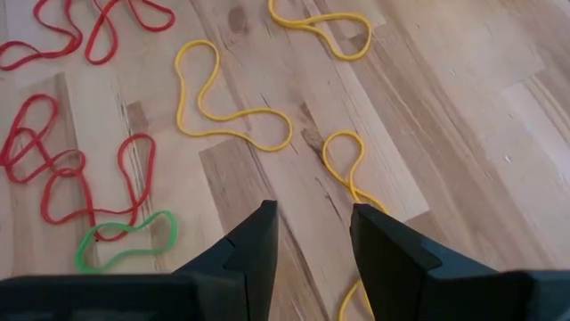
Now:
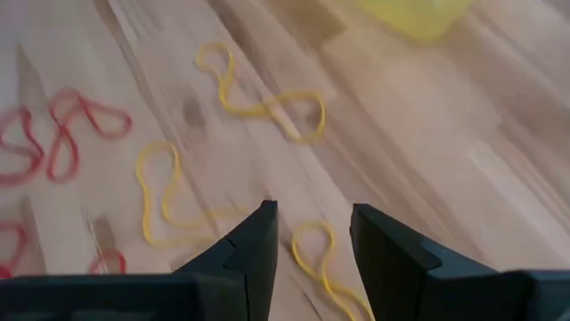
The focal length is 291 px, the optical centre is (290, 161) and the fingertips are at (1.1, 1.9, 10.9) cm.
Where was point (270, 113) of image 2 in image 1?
[315, 29]
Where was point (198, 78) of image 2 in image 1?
out of view
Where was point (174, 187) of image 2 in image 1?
[211, 83]
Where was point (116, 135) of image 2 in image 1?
[157, 28]
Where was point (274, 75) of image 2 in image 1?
out of view
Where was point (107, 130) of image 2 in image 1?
[148, 23]
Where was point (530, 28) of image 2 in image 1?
out of view
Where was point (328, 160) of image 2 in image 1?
[367, 79]
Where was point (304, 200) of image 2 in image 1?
[339, 112]
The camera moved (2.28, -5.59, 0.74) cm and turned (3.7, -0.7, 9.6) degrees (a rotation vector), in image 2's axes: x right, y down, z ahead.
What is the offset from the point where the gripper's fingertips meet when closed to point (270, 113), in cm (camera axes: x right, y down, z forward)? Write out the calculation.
Same point in image 1: (315, 29)
Lens distortion: small
Without the rotation = (315, 29) rotated by (-3.7, 0.7, -9.6) degrees = (298, 48)
Parallax in y = 48 − 113 = -65 px
Pixels from centre = 48 − 161 = -113 px
Depth = (focal length × move down − pixels from centre × move ahead) / parallax = (291 × (-5.59) − (-113) × 0.74) / (-65) = (-1626.69 − (-83.62)) / (-65) = -1543.07 / (-65) = 23.7 cm
Right of the camera = (x − centre x) × depth / focal length = (270 − 290) × 23.7 / 291 = -1.6 cm
Down from the camera = (y − centre y) × depth / focal length = (113 − 161) × 23.7 / 291 = -3.9 cm
From the fingertips = (right, down, depth) − fingertips = (-1.6, -3.9, 23.7) − (1.1, 1.9, 10.9) = (-2.7, -5.8, 12.8) cm
Would the fingertips close on that exact spot? no
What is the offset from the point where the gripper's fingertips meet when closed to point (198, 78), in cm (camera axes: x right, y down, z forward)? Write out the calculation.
Same point in image 1: out of view, so can't triangulate
Estimated depth ≈ 25.5 cm
Right of the camera = (x − centre x) × depth / focal length = (198 − 290) × 25.5 / 291 = -8.1 cm
Down from the camera = (y − centre y) × depth / focal length = (78 − 161) × 25.5 / 291 = -7.3 cm
From the fingertips = (right, down, depth) − fingertips = (-8.1, -7.3, 25.5) − (1.1, 1.9, 10.9) = (-9.2, -9.2, 14.6) cm
Would the fingertips close on that exact spot? no
